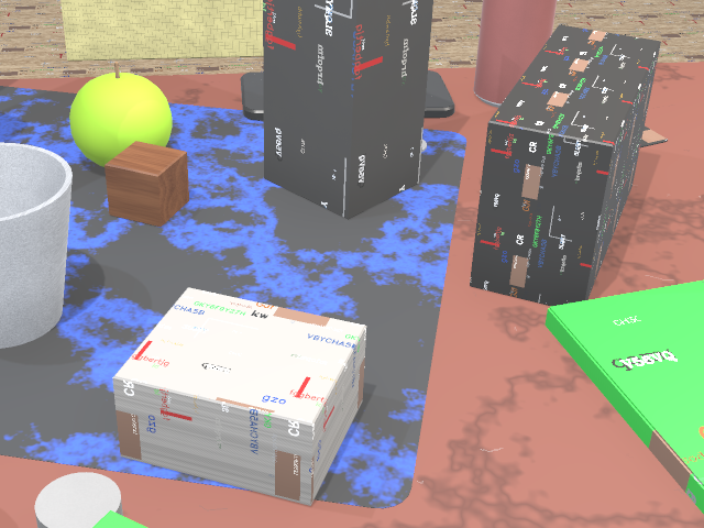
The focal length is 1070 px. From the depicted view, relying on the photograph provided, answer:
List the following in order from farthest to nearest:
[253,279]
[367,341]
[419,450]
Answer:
[253,279]
[367,341]
[419,450]

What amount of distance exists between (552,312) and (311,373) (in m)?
0.16

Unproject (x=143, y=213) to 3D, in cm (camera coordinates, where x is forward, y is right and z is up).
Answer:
(63.2, -12.3, 3.0)

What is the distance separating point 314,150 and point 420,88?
2.97 inches

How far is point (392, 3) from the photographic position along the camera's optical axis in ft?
1.97

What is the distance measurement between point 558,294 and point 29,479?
284 mm

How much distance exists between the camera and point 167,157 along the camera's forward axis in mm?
633

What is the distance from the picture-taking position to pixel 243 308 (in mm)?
486

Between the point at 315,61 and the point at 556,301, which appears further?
the point at 315,61

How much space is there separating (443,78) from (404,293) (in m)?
0.31

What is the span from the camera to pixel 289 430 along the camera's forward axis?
42.5 centimetres

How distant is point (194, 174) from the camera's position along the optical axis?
69.2 cm

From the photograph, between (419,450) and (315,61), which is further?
(315,61)

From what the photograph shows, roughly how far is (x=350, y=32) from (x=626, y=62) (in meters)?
0.16

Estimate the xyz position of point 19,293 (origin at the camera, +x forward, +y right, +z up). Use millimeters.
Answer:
(510, -159, -14)

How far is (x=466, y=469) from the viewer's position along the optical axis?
46.7cm

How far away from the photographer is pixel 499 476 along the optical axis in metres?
0.46

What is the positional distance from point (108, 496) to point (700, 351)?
29.6 cm

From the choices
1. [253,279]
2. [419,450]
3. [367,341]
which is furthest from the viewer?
[253,279]

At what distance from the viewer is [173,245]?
2.021ft

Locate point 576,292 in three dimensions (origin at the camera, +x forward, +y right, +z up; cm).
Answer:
(56.7, 11.9, -1.5)

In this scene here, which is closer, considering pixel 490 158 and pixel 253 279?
pixel 490 158

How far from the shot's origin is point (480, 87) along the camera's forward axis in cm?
80.2
